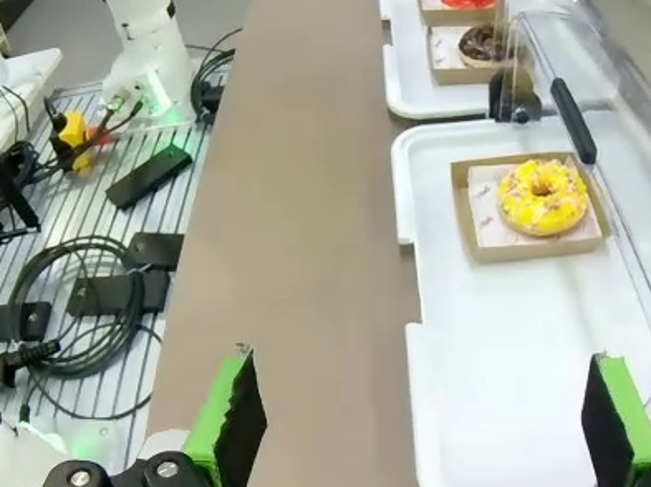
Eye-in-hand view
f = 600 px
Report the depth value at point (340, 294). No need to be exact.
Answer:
Looks like 0.59 m.
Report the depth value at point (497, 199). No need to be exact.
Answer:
Looks like 0.61 m.
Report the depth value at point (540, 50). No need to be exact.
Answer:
Looks like 0.49 m.
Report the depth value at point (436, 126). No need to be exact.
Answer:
Looks like 0.70 m.
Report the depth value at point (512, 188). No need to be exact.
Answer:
Looks like 0.60 m.
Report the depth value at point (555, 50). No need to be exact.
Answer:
Looks like 0.49 m.
